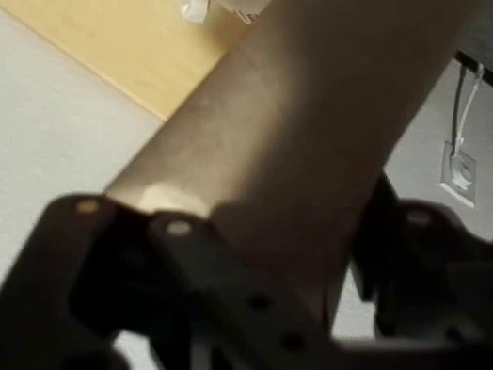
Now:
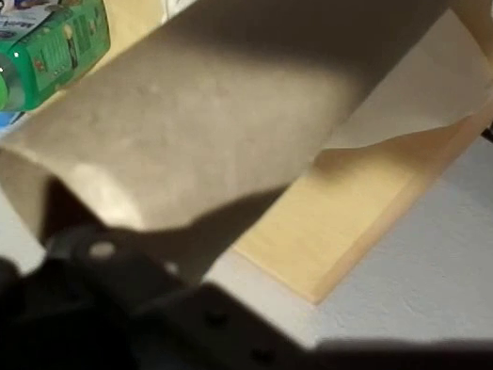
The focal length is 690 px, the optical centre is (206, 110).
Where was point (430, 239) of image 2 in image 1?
hidden
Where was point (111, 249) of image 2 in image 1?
on the gripper
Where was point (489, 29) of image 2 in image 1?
out of view
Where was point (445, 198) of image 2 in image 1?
hidden
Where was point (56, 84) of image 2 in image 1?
out of view
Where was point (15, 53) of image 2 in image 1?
out of view
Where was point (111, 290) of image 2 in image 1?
on the gripper
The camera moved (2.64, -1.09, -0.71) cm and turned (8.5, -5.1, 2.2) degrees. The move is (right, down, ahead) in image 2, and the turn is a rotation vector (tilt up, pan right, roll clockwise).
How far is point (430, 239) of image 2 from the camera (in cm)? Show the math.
Same point in image 1: hidden, so can't triangulate
Depth ≈ 112.9 cm
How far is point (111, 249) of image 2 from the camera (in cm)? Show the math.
Same point in image 1: it moves with the camera, so can't triangulate
Depth ≈ 11.8 cm
